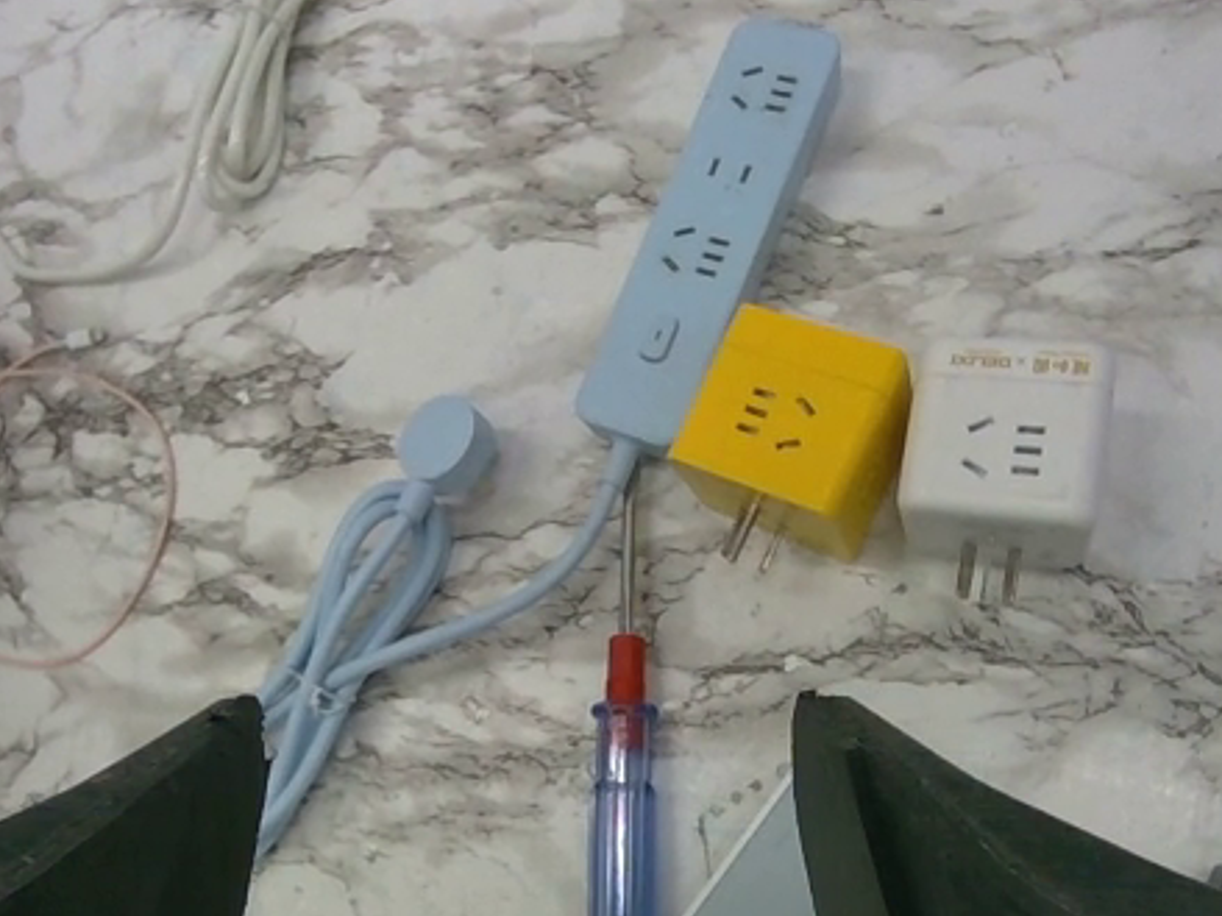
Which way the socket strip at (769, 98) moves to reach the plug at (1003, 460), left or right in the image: right.
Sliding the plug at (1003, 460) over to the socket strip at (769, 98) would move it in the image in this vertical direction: up.
